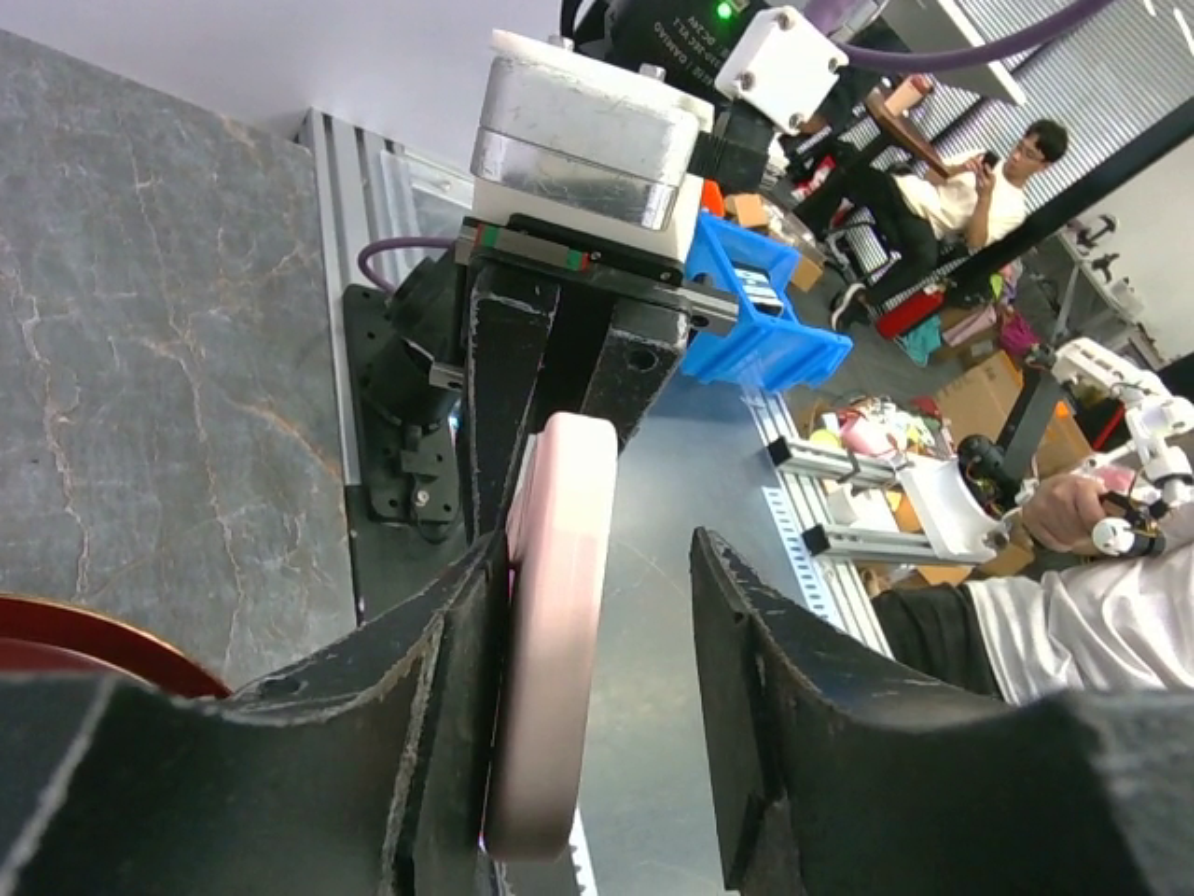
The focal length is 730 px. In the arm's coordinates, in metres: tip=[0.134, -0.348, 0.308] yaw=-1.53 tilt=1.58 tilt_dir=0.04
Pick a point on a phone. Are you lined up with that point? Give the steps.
Phone: pixel (562, 514)
Where the gripper would land if lowered vertically: (226, 829)
Error right in the picture ≈ -0.022 m (as if seen from straight overhead; perspective puts the point's pixel right of the landing spot)
Error up in the picture ≈ -0.014 m (as if seen from straight overhead; perspective puts the point's pixel above the landing spot)
Picture right, in the arm's axes = (cos(yaw), sin(yaw)) = (cos(-1.53), sin(-1.53)) = (0.041, -0.999)
Picture up, in the arm's axes = (-sin(yaw), cos(yaw)) = (0.999, 0.041)
Move = error right × picture right + error up × picture up = -0.022 × (0.041, -0.999) + (-0.014) × (0.999, 0.041) = (-0.015, 0.021) m
New position = tip + move = (0.134, -0.348) + (-0.015, 0.021) = (0.119, -0.327) m
Distance to move = √((-0.015)² + 0.021²) = 0.026 m
Lined up (within 0.02 m)? 0.026 ≥ 0.02, so no
